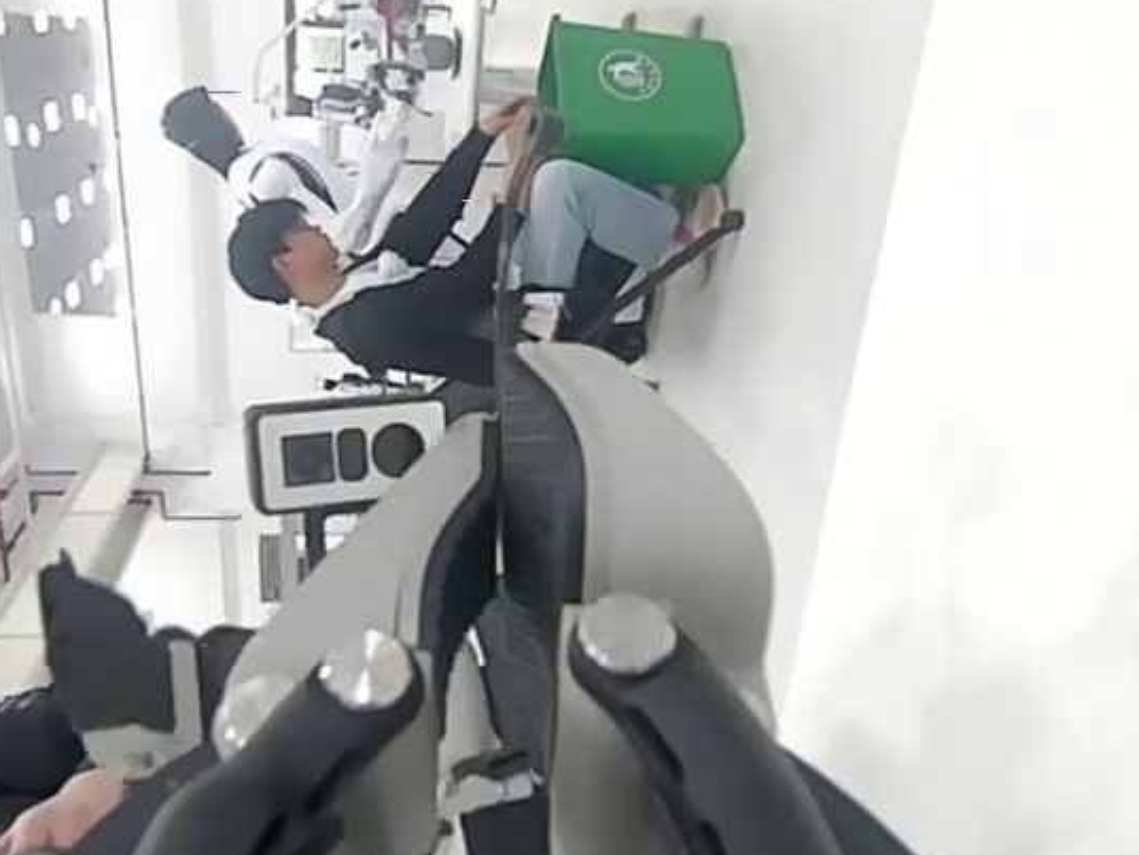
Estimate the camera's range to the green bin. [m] 2.23 m
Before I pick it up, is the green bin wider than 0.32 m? yes
